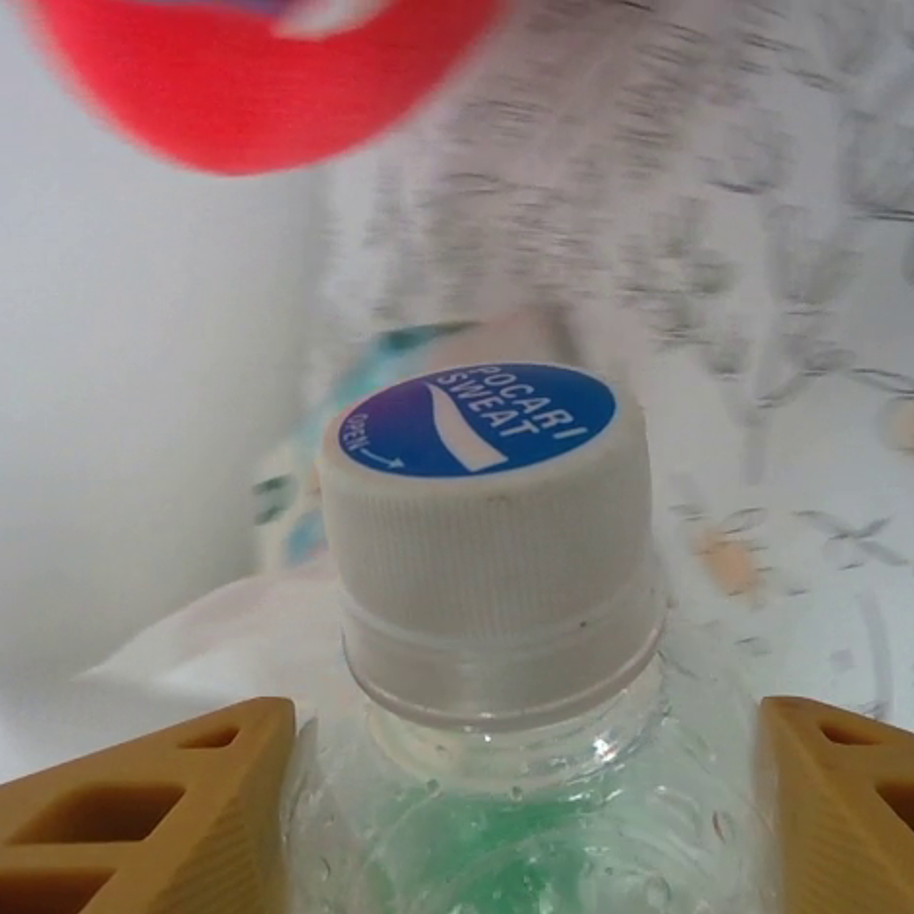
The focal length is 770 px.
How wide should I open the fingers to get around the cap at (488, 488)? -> about 3.4 cm
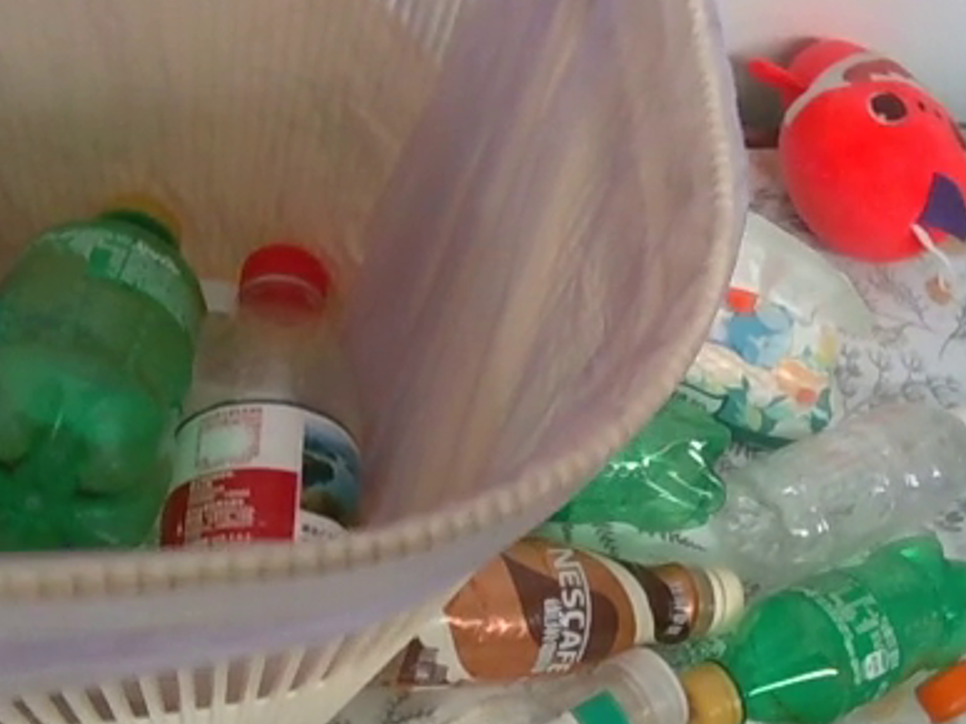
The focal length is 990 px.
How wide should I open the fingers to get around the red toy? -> about 9.4 cm
